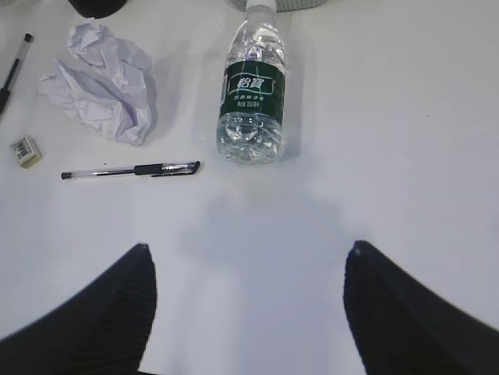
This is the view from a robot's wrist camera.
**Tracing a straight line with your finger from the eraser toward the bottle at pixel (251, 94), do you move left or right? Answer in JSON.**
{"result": "right"}

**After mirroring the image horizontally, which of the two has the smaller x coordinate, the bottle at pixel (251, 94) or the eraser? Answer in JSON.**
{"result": "the bottle"}

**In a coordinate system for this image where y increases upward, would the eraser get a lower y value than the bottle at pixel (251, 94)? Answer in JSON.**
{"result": "yes"}

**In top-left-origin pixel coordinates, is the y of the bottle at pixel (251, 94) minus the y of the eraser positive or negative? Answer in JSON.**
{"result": "negative"}

